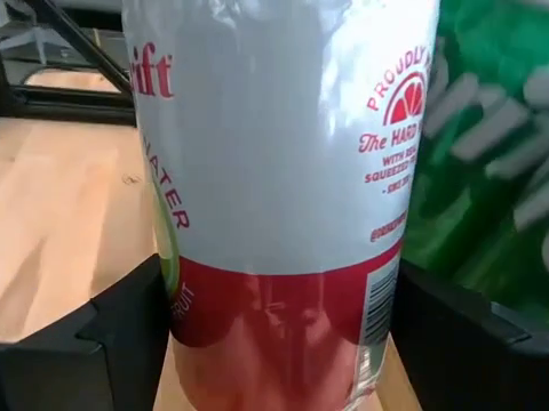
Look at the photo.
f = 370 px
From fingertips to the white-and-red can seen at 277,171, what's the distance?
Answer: approx. 5.3 cm
